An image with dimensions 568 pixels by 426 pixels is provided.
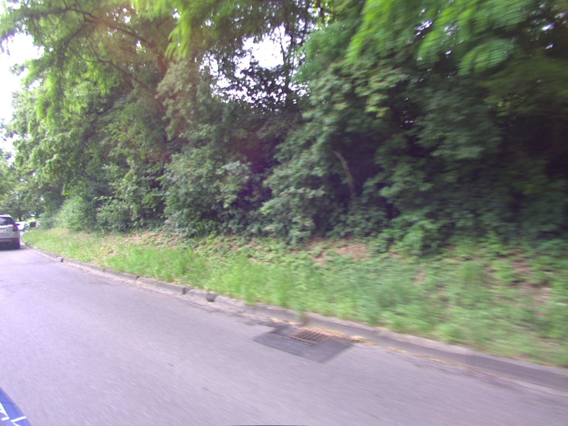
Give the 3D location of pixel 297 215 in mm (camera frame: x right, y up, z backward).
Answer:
(291, -54, -7910)

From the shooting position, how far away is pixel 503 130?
4.85 meters

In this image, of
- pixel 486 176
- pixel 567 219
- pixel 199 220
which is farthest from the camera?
pixel 199 220

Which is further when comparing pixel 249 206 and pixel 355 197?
pixel 249 206

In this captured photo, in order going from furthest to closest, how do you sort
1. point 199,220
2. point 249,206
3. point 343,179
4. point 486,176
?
1. point 199,220
2. point 249,206
3. point 343,179
4. point 486,176

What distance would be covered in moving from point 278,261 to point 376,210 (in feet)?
6.84

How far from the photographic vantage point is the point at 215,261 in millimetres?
7743

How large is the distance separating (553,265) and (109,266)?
942 cm

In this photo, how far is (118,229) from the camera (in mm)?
13908

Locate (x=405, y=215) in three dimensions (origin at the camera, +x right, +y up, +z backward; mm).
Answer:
(2075, -43, -6169)

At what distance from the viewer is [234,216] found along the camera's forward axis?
365 inches

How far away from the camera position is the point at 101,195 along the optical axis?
49.2 feet

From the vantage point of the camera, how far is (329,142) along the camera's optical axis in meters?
6.31

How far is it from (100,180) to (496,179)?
15.9 m

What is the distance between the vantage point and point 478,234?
226 inches

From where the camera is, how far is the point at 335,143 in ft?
20.9

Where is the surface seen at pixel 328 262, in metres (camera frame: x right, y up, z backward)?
(0.80, -0.88, -6.46)

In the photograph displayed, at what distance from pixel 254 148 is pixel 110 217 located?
272 inches

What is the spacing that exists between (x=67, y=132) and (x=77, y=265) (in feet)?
25.9

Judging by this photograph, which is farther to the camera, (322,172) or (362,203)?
(362,203)

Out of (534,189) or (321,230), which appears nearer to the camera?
(534,189)

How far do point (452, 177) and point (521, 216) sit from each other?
117 centimetres

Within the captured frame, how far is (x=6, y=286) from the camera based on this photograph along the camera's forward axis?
7.59 meters
